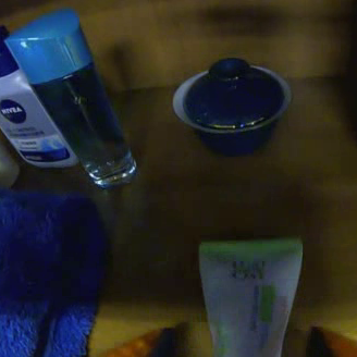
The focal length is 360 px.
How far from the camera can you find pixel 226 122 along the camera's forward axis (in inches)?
8.20

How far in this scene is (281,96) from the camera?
0.215 meters

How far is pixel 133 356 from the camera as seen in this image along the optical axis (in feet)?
0.388

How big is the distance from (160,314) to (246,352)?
62 millimetres

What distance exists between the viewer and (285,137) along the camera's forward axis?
256 mm

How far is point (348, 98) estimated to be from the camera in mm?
274

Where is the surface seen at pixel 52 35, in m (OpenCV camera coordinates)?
(-0.065, -0.080, 0.155)

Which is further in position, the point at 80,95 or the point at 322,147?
the point at 322,147

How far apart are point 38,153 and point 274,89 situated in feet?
0.611

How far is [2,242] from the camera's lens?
0.528 feet

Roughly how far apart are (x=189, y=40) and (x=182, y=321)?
0.253 meters

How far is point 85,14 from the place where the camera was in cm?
27.7

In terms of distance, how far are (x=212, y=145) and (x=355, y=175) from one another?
99mm

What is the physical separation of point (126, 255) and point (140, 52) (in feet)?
0.682

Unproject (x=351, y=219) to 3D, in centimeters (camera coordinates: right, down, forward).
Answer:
(10.4, 2.8, 19.6)

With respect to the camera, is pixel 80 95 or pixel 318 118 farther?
pixel 318 118

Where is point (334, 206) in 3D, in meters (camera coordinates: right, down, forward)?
(0.096, 0.019, 0.205)

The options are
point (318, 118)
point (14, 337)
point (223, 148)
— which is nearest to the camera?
point (14, 337)

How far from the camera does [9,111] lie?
0.763 ft

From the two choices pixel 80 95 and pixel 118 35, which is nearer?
pixel 80 95

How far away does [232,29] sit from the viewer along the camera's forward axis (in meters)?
0.276

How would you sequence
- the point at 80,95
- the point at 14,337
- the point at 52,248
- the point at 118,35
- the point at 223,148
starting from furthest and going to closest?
1. the point at 118,35
2. the point at 223,148
3. the point at 80,95
4. the point at 52,248
5. the point at 14,337

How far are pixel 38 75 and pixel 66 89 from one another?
19mm
